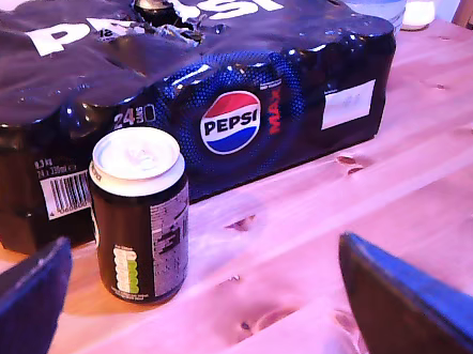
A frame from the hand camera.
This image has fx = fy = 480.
In the real world, how wide is the can? No need to be exact.
about 6 cm

Any idea how far the can at (138,179) is from the black shrink-wrapped Pepsi multipack at (259,72)? No need to be exact.
about 17 cm

From end to end, how long is the can? No need to be exact.
about 12 cm

